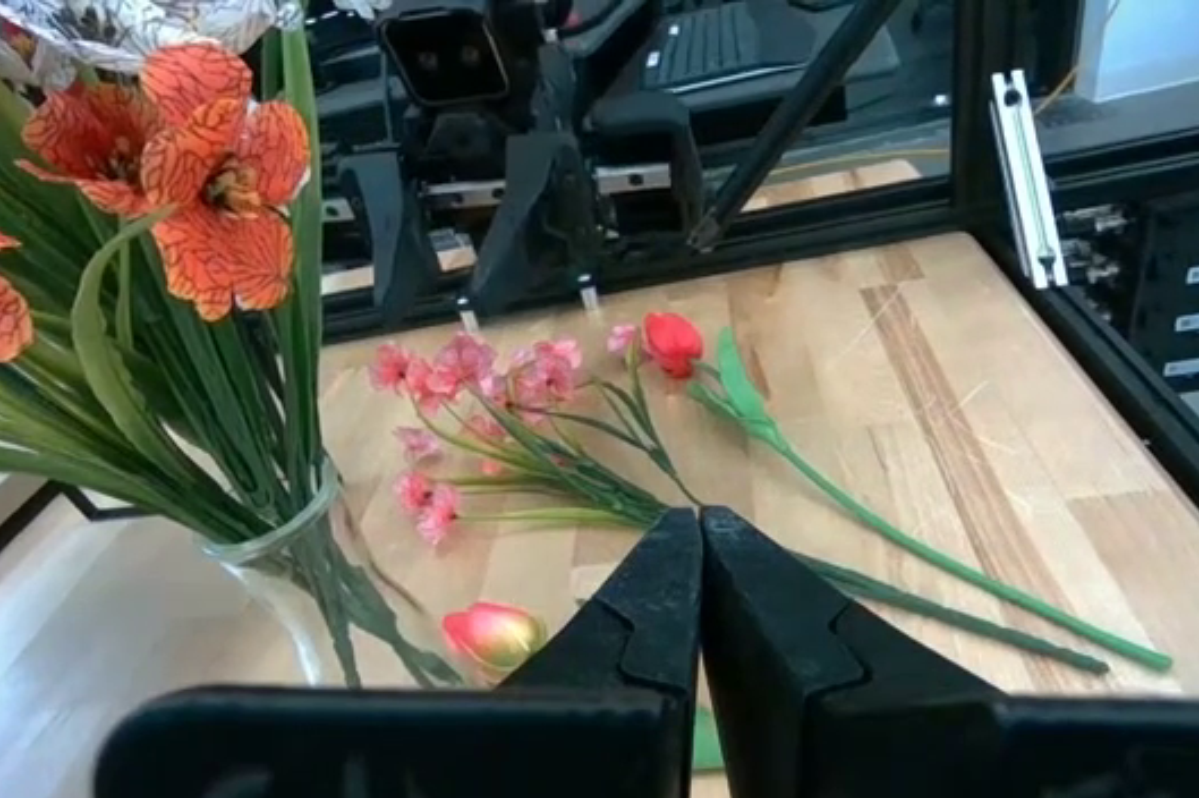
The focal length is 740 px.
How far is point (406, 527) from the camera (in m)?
0.433
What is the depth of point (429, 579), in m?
0.392
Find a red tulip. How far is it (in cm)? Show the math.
Location: (674, 338)
Edges: (674, 313), (674, 377)
Size in the image = 377 - 313 = 64 px
Real size ≈ 4.3 cm
Depth = focal length * real size / size in the image = 740 * 4.3 / 64 = 49.7 cm
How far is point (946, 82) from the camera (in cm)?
52.5
